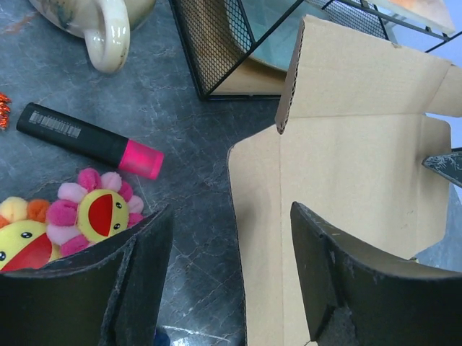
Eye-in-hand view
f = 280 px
### Next, the distance between the box at column 345, row 158 and the pink highlighter at column 42, row 122.
A. 23 cm B. 13 cm
A

### Estimate how far from the lens the pink highlighter is.
A. 20 cm B. 35 cm
A

### From the camera, how far is the box at column 345, row 158?
A. 46 cm B. 23 cm
B

